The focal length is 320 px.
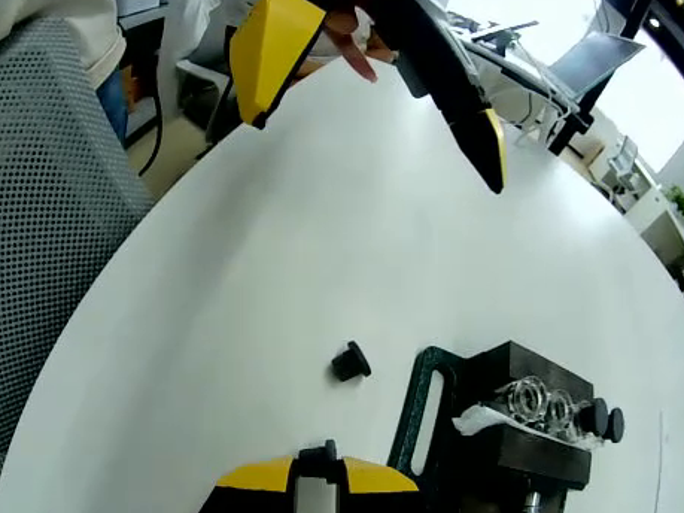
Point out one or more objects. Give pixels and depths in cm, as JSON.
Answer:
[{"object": "dark vise", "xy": [519, 452], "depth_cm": 10.0}]

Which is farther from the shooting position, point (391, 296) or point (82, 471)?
point (391, 296)

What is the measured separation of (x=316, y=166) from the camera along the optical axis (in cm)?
23.7

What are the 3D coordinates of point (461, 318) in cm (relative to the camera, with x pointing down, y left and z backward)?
(3.7, -7.6, -18.7)

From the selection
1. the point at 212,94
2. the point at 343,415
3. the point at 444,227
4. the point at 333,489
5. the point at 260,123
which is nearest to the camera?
the point at 260,123

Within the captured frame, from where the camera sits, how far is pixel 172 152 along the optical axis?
1.216 m

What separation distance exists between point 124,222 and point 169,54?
0.918m

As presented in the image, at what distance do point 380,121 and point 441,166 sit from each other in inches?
3.22

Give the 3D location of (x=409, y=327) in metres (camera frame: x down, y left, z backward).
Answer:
(0.039, -0.038, -0.172)

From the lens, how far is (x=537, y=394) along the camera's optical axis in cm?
11.2

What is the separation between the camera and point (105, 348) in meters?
0.118

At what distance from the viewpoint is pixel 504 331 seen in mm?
191

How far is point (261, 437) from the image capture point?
117mm

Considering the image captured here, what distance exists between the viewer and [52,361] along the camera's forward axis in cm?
10.4

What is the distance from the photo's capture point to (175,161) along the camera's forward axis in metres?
1.185

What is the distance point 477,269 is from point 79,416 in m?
0.263

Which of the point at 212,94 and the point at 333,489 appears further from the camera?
the point at 212,94

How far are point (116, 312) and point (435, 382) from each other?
6.87 inches
